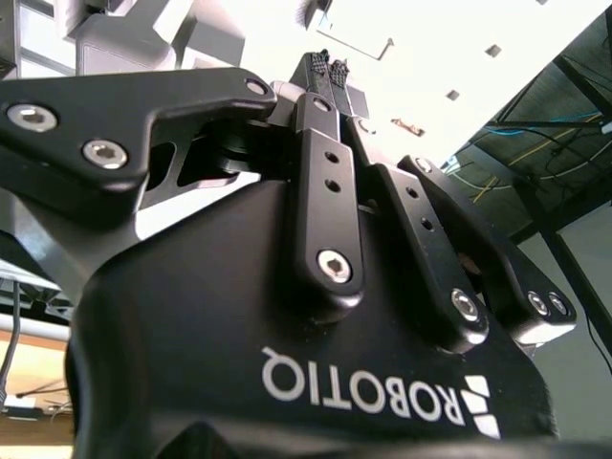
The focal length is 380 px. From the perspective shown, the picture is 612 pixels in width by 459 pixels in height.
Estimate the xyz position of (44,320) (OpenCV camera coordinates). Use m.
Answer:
(-0.652, 0.233, 0.943)

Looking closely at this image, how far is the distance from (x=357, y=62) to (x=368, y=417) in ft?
0.866

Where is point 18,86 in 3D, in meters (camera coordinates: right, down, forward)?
(-0.056, -0.028, 0.074)

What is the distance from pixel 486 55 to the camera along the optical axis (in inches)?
10.83

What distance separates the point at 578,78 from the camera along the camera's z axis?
1196mm

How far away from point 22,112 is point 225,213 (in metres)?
0.042

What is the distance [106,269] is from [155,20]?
0.115 metres

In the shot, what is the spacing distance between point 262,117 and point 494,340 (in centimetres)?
8.7

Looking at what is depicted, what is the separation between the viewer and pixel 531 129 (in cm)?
133.4

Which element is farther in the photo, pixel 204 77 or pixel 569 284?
pixel 569 284

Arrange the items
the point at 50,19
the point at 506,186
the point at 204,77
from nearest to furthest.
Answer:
the point at 204,77 → the point at 50,19 → the point at 506,186

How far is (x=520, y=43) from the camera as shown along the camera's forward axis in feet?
0.871

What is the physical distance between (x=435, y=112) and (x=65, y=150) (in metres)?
0.298

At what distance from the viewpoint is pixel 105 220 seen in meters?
0.075

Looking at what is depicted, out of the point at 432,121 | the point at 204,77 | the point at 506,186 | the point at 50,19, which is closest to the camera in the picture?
the point at 204,77

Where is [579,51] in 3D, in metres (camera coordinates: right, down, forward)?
(0.852, -0.546, 1.155)

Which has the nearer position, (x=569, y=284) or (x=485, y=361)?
(x=485, y=361)

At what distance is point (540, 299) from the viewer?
3.91 inches

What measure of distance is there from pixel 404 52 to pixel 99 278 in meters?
0.271

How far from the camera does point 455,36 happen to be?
0.264m

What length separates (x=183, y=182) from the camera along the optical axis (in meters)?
0.118

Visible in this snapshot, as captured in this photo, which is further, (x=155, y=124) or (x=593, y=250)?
(x=593, y=250)

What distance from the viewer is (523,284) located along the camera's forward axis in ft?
0.329
